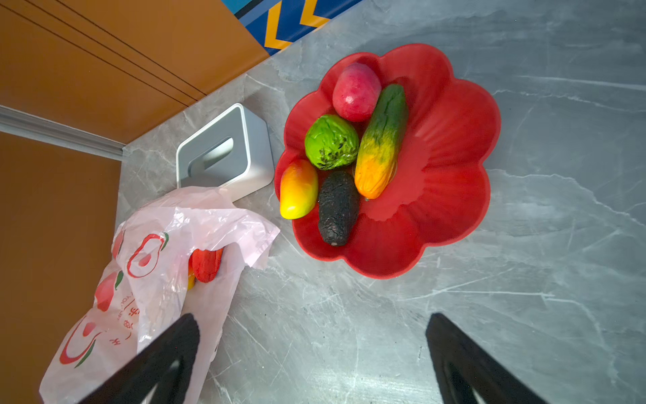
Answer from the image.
<question>Planning a pinch grasp on the dark green fruit at [339, 197]: how wide is it? (Unit: centimetres)</question>
<answer>~4.7 cm</answer>
<question>How far does the dark green fruit at [339, 197] lie from the point of view of this shot? (Unit: centimetres)</question>
<answer>~26.3 cm</answer>
<question>What's the camera depth reading for the red dish at [429, 208]? (Unit: centimetres)</question>
<answer>~25.3 cm</answer>
